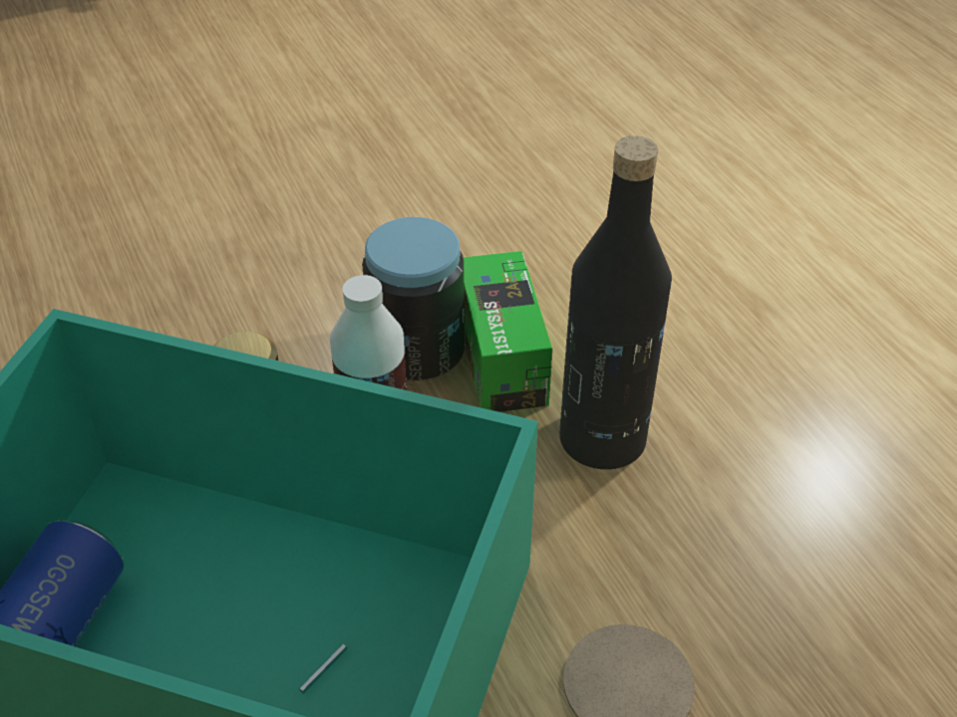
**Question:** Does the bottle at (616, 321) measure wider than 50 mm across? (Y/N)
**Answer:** Y

